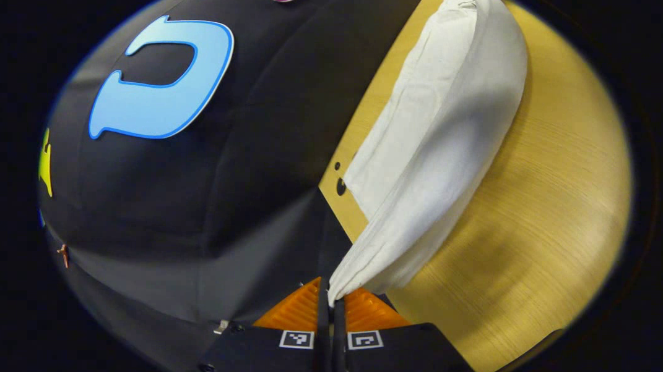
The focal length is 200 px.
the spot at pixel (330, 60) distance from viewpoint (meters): 0.361
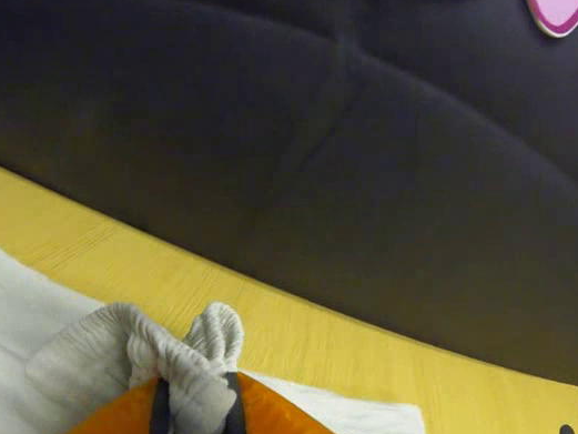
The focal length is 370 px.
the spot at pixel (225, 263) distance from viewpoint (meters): 0.342
